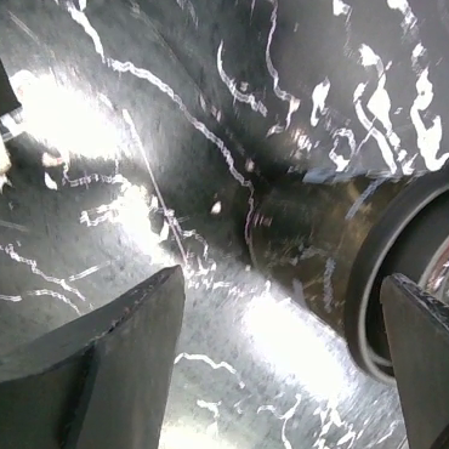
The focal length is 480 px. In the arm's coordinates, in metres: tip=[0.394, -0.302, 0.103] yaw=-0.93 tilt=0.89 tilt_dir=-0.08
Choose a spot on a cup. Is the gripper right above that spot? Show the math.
Cup: pixel (320, 234)
Spot straight below the gripper: (164, 225)
Gap right in the image: about 0.037 m
Gap up in the image: about 0.003 m
Image right, in the arm's axes = (cos(yaw), sin(yaw)) = (cos(-0.93), sin(-0.93)) = (0.598, -0.802)
Image up, in the arm's axes = (-sin(yaw), cos(yaw)) = (0.802, 0.598)
Move = gap right * image right + gap up * image up = 0.037 * (0.598, -0.802) + 0.003 * (0.802, 0.598) = (0.025, -0.028) m
Goal = tip + move = (0.394, -0.302) + (0.025, -0.028) = (0.419, -0.330) m
Distance to move = sqrt(0.025^2 + (-0.028)^2) = 0.038 m
Lined up (within 0.02 m)? 0.038 >= 0.02, so no
